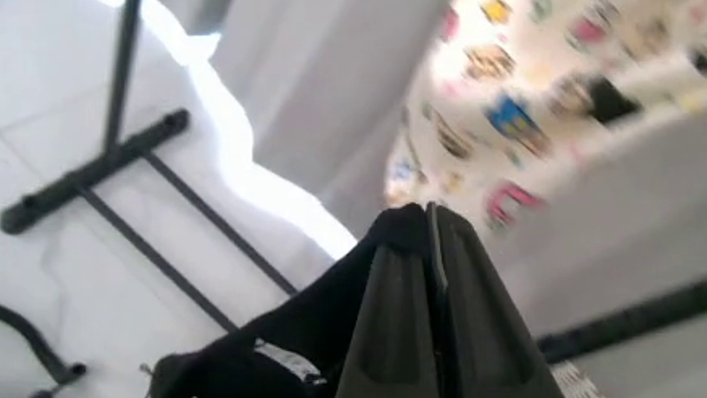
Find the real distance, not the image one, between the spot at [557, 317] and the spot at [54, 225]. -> 94.3cm
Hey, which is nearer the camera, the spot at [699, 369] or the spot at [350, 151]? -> the spot at [699, 369]
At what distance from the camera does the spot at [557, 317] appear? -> 101.0cm
